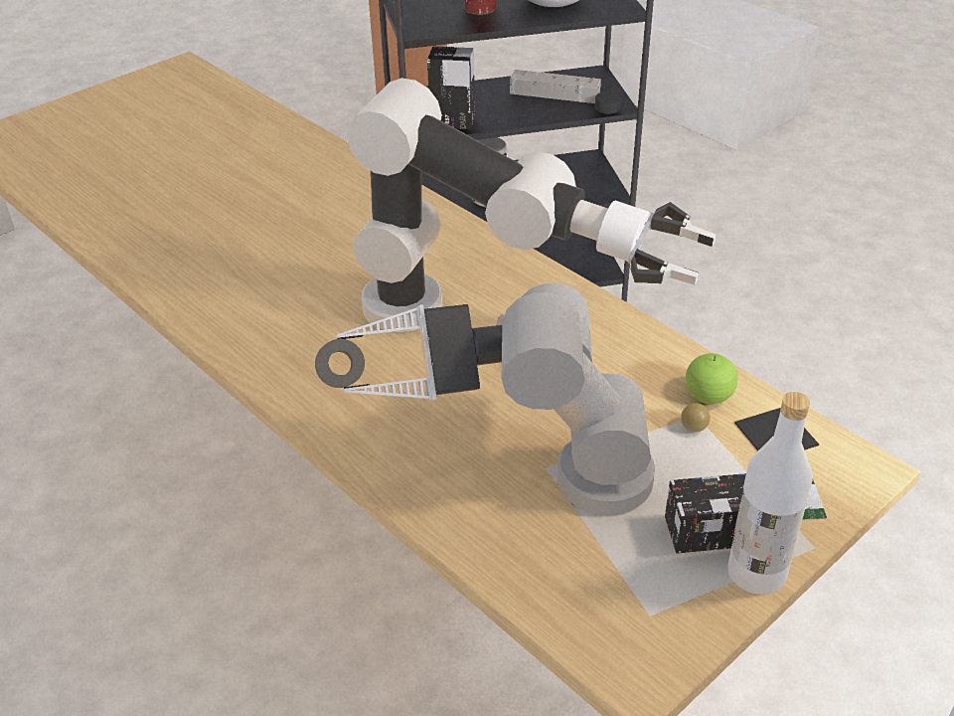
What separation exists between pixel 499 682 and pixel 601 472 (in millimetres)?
812

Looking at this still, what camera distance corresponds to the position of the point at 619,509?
1520mm

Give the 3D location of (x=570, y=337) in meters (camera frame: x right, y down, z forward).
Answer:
(0.117, -0.025, 1.385)

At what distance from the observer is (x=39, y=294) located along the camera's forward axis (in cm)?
311.1

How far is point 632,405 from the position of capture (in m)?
1.486

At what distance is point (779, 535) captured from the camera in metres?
1.349

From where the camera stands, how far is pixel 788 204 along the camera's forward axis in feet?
11.157

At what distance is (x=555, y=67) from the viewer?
13.565 ft

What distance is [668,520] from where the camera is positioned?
150.4cm

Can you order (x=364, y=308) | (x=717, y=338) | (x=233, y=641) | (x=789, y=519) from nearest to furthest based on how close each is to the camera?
(x=789, y=519) → (x=364, y=308) → (x=233, y=641) → (x=717, y=338)

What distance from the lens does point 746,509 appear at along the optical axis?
1354mm

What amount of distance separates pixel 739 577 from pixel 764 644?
2.806 ft

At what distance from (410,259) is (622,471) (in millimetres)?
494

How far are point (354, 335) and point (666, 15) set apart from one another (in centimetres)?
265.9

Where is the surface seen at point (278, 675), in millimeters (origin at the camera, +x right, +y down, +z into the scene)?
(-384, 615, 2159)

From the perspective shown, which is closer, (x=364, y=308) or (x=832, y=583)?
(x=364, y=308)

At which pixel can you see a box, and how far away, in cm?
[704, 512], 143.2 cm

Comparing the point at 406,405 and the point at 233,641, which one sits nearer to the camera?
the point at 406,405
